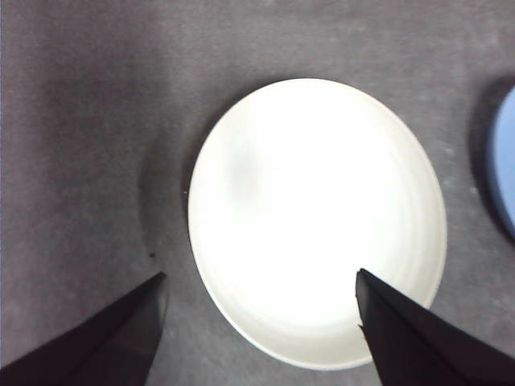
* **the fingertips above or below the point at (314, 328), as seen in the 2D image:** above
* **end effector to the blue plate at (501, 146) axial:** 232 mm
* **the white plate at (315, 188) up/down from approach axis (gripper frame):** 26 mm down
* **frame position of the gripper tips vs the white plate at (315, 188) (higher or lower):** lower
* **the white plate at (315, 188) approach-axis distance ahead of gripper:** 166 mm
